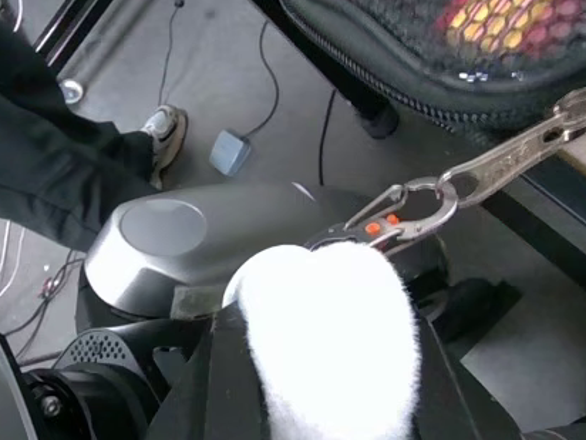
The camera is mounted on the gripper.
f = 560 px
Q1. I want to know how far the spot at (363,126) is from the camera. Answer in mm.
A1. Its depth is about 1060 mm.

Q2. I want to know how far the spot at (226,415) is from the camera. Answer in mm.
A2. Its depth is about 63 mm.

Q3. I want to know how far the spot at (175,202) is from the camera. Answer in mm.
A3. Its depth is about 363 mm.

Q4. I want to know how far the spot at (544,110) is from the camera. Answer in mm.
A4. Its depth is about 134 mm.

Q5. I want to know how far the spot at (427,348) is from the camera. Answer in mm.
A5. Its depth is about 76 mm.

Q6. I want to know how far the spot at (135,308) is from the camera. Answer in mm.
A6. Its depth is about 339 mm.

